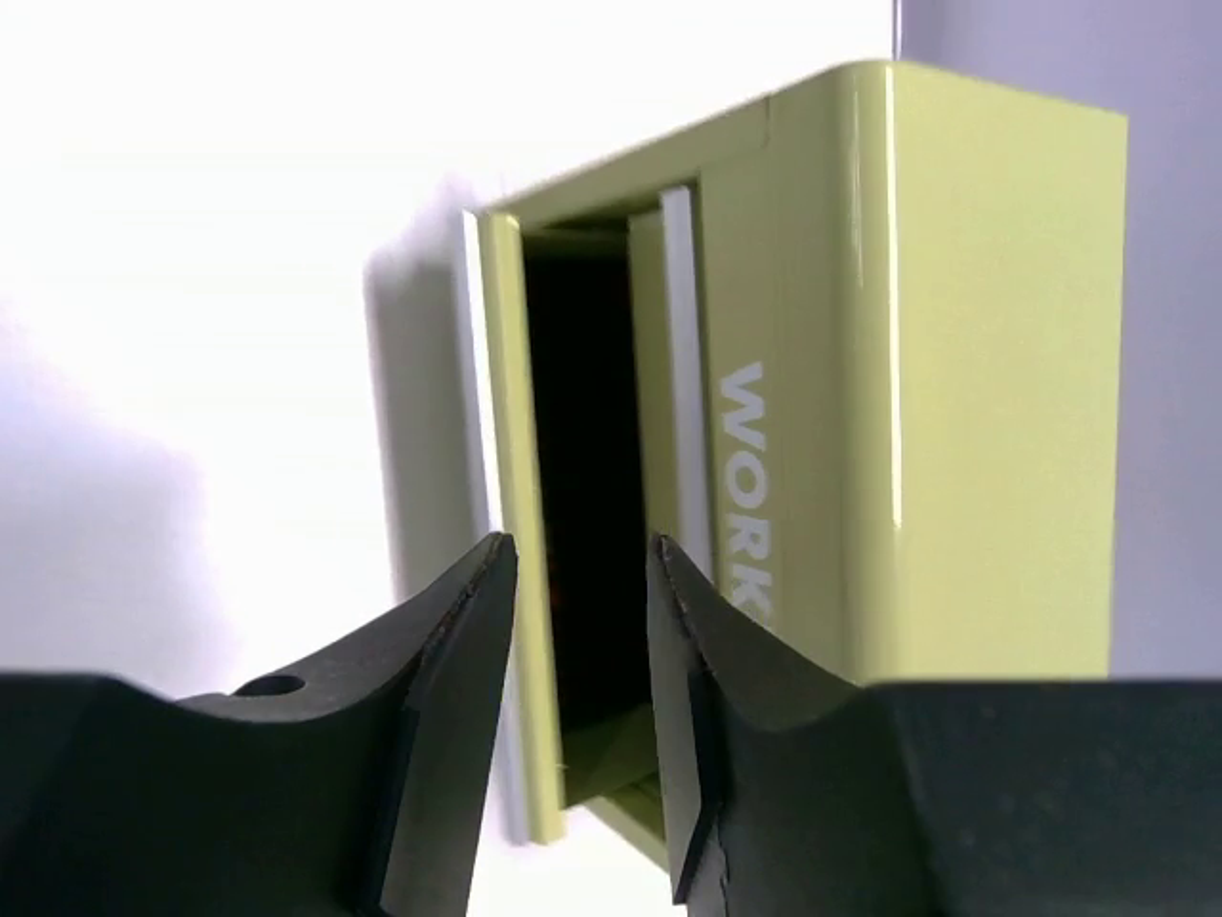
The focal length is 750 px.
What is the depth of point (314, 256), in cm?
30.0
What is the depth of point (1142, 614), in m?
0.435
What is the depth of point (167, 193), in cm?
26.9
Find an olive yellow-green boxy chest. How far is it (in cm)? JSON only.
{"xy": [804, 335], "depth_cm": 20.0}
